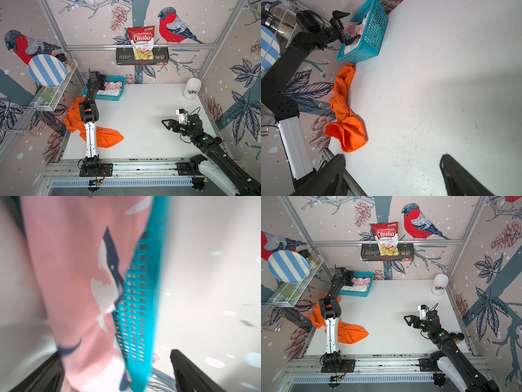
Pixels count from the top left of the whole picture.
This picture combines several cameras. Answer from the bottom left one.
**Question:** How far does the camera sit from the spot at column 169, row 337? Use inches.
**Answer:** Roughly 9 in.

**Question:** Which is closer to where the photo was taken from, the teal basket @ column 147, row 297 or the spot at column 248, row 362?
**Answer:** The teal basket @ column 147, row 297.

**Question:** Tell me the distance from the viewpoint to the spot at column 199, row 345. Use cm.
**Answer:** Roughly 19 cm.

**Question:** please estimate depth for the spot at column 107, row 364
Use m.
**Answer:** Roughly 0.12 m.

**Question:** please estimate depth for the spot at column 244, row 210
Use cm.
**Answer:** Roughly 9 cm.

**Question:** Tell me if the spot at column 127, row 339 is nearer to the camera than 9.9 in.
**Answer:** Yes.

